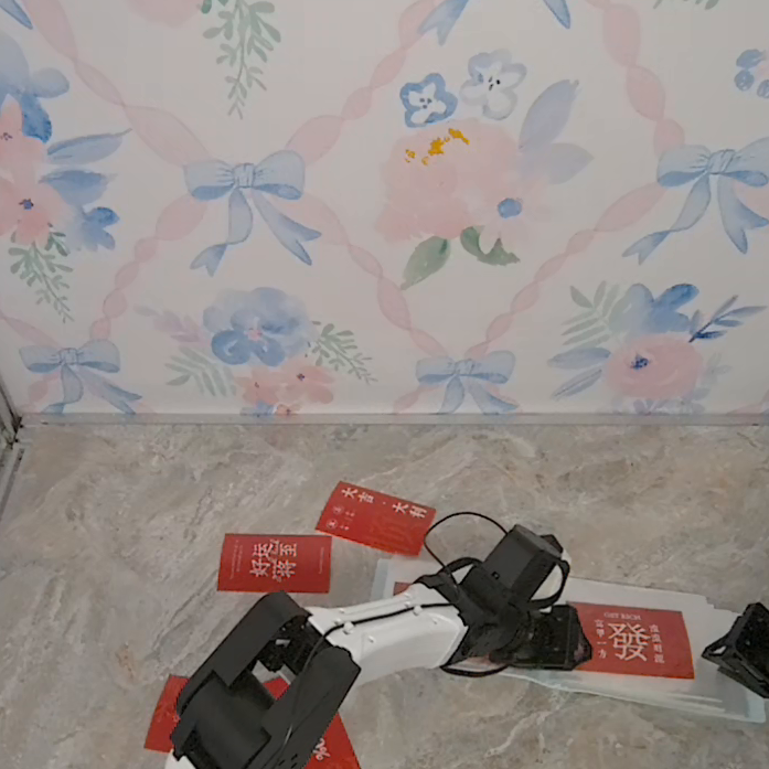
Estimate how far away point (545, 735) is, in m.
0.928
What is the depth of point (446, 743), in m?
0.921
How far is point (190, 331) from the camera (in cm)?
114.9
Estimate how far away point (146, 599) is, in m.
1.039
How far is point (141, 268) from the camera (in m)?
1.072
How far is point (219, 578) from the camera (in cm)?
105.6
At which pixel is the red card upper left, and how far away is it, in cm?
(245, 558), 106.5 cm
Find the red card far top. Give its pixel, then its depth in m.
(375, 517), 1.114 m
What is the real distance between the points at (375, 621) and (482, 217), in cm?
59.7
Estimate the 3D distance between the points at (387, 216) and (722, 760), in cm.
74.4
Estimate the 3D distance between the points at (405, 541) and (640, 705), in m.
0.349
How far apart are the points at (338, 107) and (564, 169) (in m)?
0.275
